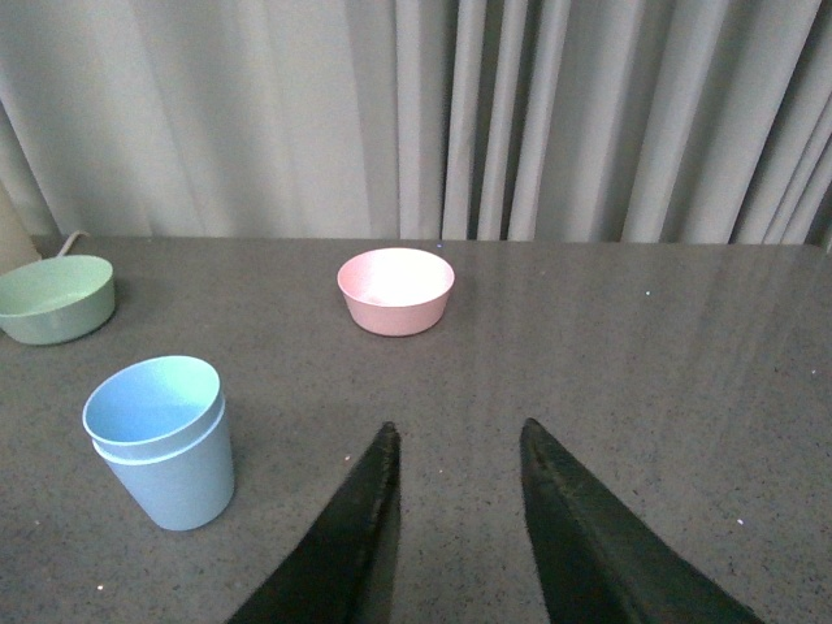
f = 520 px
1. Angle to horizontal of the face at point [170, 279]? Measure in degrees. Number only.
0
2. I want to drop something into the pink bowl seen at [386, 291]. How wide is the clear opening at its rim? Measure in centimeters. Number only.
12
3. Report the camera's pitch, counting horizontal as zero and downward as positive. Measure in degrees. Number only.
32
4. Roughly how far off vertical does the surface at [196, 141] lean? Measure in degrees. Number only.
2
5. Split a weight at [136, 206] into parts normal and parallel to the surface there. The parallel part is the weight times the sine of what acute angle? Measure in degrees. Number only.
86
